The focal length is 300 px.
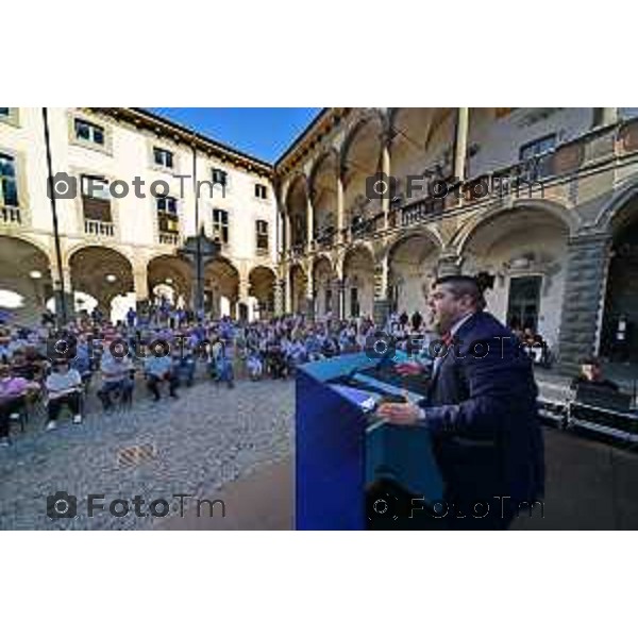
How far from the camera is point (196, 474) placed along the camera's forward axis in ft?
10.3

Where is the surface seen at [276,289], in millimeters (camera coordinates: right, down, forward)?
(-1371, -954, 9867)

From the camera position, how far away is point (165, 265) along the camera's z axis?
7.51 m

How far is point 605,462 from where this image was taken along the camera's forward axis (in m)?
3.08

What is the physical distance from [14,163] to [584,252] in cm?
934

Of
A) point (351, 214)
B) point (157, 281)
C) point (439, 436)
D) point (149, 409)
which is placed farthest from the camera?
point (351, 214)

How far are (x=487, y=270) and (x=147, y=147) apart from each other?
6505 mm

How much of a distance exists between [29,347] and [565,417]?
803 cm

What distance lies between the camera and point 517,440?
70.0 inches

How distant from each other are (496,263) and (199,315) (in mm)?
6482

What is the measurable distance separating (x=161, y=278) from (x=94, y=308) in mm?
1653

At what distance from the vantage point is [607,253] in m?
4.84

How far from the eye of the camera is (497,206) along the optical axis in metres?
5.62

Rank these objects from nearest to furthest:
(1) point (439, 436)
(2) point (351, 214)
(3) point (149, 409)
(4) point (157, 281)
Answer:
(1) point (439, 436) → (3) point (149, 409) → (4) point (157, 281) → (2) point (351, 214)

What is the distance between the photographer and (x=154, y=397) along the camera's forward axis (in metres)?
5.51

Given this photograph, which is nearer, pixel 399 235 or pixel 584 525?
pixel 584 525

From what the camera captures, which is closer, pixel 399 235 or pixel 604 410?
pixel 604 410

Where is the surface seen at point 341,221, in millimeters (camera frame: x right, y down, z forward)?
(731, -3110, 9664)

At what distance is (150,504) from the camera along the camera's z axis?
272 cm

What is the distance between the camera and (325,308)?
1109cm

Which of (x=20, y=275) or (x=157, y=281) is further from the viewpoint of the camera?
(x=157, y=281)

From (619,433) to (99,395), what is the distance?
23.1 ft

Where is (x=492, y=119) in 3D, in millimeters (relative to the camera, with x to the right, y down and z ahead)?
(4299, -4930, 7477)
